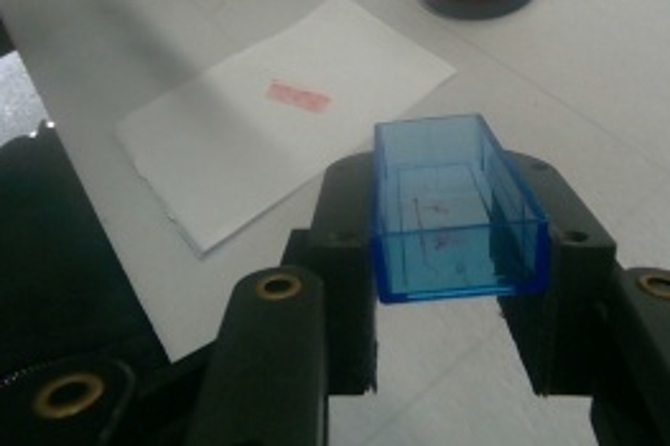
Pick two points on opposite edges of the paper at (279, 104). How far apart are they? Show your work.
Physical span ≈ 14.9 cm
Edge pixels: (155, 192), (390, 28)
Apparent span = √((390 - 155)² + (192 - 28)²) = 287 px
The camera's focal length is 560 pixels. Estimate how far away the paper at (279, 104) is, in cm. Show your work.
Depth = focal length × physical span / apparent span = 560 × 14.9 / 287 = 29.1 cm
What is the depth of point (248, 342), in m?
0.061
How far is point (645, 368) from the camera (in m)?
0.060
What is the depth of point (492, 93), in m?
0.268
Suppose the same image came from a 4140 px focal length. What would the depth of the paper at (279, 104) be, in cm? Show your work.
Depth = focal length × physical span / apparent span = 4140 × 14.9 / 287 = 214.9 cm
